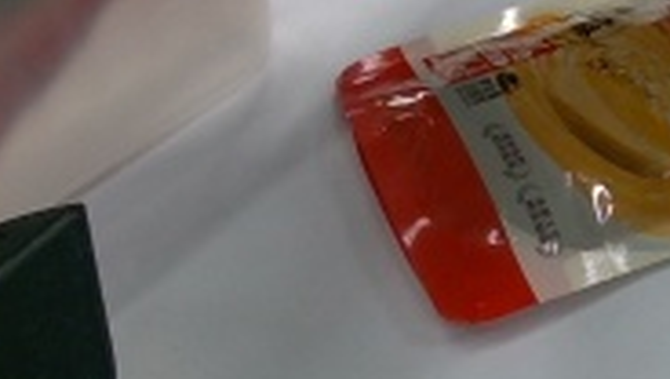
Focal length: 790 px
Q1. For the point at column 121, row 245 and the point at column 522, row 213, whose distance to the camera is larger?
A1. The point at column 121, row 245

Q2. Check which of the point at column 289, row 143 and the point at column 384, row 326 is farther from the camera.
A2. The point at column 289, row 143

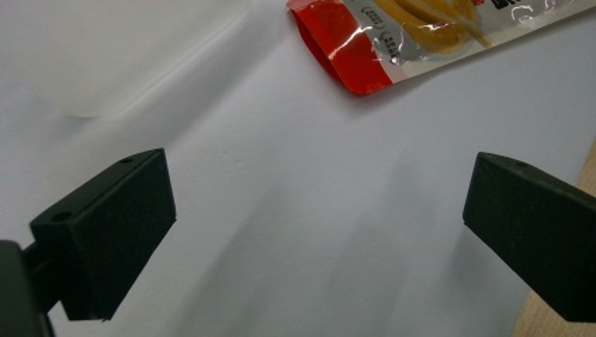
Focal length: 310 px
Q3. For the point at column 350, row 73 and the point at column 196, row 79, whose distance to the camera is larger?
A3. The point at column 196, row 79

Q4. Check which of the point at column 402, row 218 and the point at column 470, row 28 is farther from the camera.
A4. The point at column 470, row 28

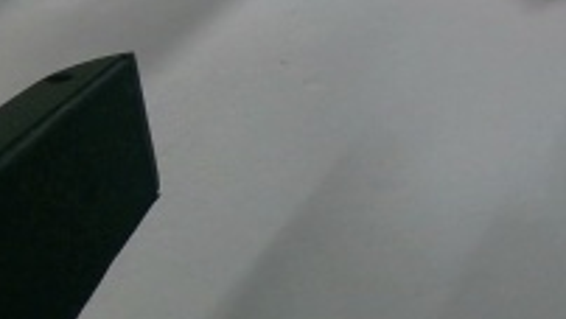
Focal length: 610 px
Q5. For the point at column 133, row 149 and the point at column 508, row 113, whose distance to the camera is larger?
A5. The point at column 508, row 113

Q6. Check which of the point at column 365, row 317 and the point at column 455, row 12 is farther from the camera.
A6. The point at column 455, row 12

